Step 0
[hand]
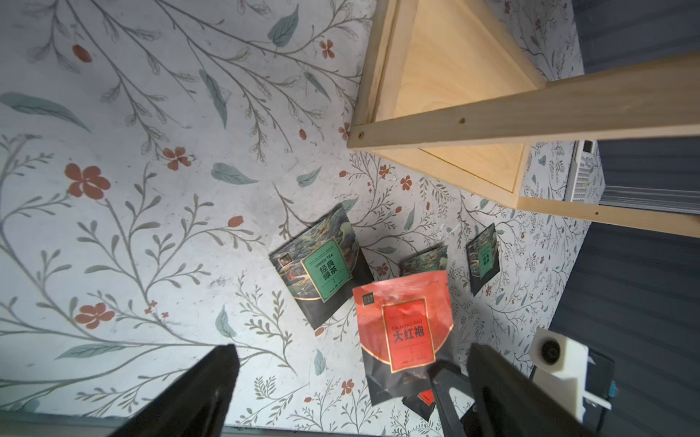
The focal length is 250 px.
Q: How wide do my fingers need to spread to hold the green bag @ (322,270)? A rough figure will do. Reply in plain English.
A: Probably around 8 cm.
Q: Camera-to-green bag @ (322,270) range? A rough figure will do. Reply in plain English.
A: Close to 23 cm.
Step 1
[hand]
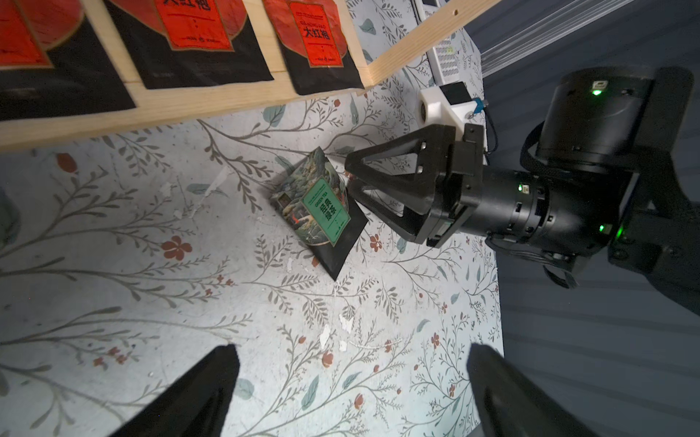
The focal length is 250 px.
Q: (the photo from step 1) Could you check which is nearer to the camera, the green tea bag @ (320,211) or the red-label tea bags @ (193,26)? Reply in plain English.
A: I'd say the red-label tea bags.
